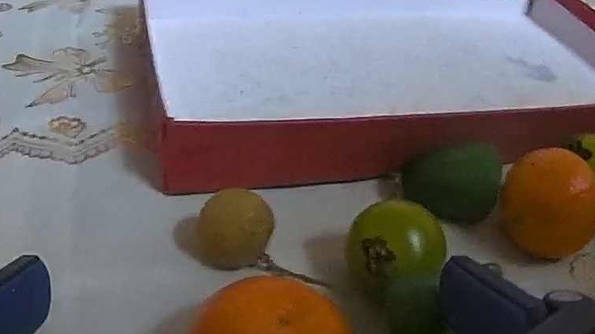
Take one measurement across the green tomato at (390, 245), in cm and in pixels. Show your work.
Physical size ≈ 3.2 cm
Opposite edges: (348, 265), (438, 223)
Apparent size = √((438 - 348)² + (265 - 223)²) = 99 px
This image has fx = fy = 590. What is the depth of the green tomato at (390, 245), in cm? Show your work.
Depth = focal length · physical size / apparent size = 590 · 3.2 / 99 = 19.1 cm
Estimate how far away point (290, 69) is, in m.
0.332
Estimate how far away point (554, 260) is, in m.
0.208
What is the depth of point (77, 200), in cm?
22.7
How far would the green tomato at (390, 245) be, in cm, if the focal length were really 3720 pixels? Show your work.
Depth = focal length · physical size / apparent size = 3720 · 3.2 / 99 = 120.2 cm
